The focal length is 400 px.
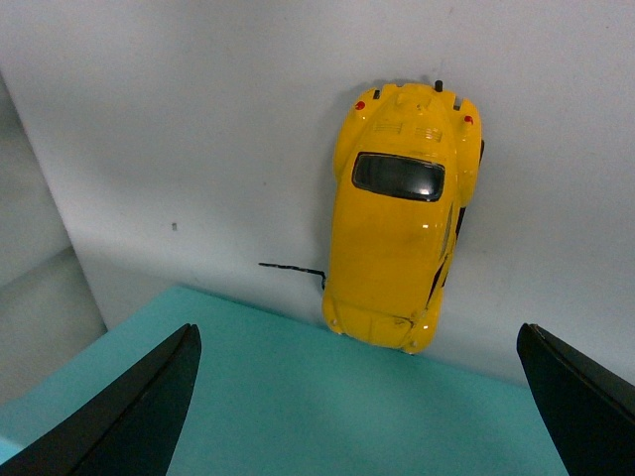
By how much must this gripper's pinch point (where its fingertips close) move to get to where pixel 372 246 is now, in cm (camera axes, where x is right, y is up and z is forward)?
(0.8, 2.1, 2.1)

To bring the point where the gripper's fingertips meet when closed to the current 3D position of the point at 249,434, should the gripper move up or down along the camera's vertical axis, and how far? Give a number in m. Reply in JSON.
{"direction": "down", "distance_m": 0.049}

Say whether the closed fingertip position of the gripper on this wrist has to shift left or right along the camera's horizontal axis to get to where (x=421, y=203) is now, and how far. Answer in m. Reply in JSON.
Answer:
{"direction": "right", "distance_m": 0.021}

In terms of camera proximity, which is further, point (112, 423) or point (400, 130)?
point (400, 130)

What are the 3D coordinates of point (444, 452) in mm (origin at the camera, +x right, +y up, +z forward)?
(46, -77, 144)

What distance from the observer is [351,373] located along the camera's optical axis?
0.174 metres

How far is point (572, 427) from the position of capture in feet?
0.266

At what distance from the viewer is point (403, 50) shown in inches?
5.08

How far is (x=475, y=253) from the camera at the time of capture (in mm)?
155

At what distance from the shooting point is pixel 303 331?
19.6cm

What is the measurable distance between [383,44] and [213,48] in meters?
0.064

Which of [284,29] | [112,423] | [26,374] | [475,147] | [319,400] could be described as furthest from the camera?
[26,374]

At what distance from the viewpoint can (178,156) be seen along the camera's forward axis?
7.10 inches

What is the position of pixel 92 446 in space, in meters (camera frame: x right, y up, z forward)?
(-0.035, -0.032, 0.062)

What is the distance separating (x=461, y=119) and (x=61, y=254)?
0.239 m

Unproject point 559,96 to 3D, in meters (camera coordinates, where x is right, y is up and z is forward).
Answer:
(0.075, 0.046, 0.122)

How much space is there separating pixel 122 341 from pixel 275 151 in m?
0.114

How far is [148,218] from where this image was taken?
0.682 ft

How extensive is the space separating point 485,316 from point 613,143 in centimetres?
8.0

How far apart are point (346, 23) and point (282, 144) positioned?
50 millimetres

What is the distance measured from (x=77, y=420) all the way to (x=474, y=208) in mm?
135

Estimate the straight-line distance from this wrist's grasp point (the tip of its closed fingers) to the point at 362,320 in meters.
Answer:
0.046

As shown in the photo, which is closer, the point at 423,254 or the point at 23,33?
the point at 423,254

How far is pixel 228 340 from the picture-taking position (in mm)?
188

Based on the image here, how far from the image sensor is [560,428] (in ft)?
0.278

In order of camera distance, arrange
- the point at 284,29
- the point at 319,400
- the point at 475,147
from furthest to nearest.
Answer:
the point at 319,400 > the point at 284,29 > the point at 475,147

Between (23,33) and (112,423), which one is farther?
(23,33)
